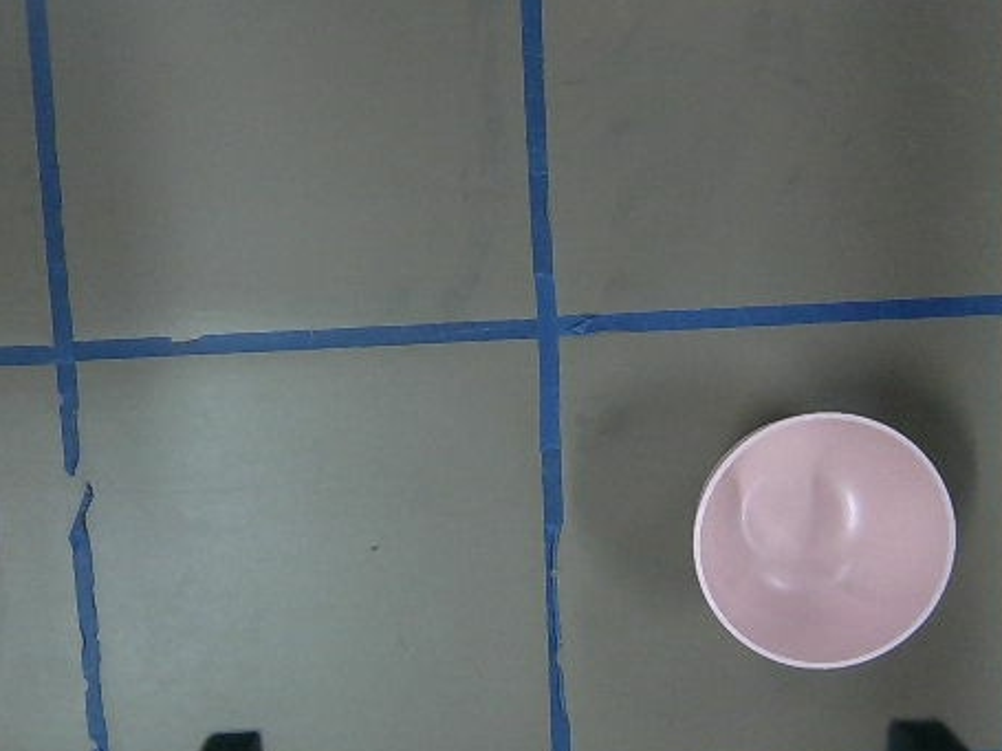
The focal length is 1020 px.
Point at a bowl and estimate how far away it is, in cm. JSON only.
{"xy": [824, 523], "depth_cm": 52.5}
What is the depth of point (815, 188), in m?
0.507
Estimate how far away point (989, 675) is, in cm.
54.0
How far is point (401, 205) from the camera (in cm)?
50.8
